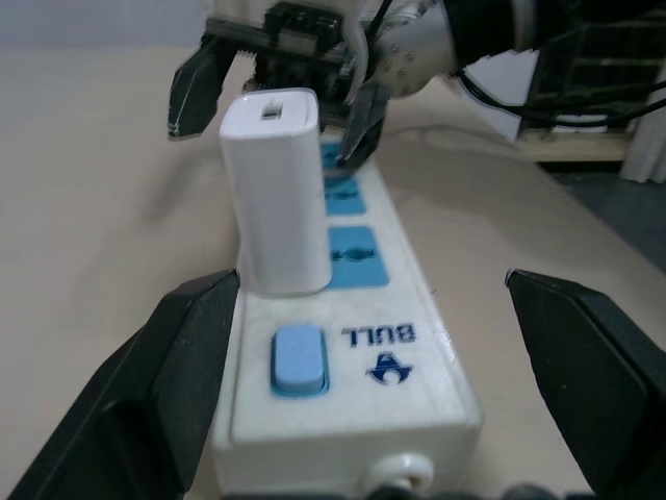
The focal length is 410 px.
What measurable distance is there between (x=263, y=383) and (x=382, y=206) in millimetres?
89

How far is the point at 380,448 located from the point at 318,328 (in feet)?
0.110

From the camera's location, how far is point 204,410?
0.252 ft

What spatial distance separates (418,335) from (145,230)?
14.9 centimetres

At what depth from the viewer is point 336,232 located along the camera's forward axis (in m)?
0.147

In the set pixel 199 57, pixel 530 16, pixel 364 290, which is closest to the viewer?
pixel 364 290

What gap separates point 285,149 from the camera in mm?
102

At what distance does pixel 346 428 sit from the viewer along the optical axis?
89 millimetres

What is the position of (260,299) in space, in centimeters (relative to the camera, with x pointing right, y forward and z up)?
(-2.1, 12.0, -1.4)

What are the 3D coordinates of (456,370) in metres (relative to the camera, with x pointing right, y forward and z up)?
(0.031, 0.103, -0.030)

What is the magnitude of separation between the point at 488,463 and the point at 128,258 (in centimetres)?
16.0

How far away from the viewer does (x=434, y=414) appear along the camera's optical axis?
0.305ft

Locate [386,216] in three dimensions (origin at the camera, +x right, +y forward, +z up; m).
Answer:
(0.020, 0.157, 0.014)

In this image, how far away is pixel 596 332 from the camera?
70mm

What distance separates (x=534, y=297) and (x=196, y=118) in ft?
0.518

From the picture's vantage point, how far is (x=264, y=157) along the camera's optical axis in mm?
102

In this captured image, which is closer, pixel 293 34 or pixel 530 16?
pixel 293 34

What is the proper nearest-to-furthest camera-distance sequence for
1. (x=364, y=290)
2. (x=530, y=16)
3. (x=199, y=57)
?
(x=364, y=290)
(x=199, y=57)
(x=530, y=16)

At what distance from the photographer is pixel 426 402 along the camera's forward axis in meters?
0.095

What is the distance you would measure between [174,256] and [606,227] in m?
0.230

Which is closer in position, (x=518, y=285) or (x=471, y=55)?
(x=518, y=285)

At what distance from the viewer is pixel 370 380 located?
9.9 cm
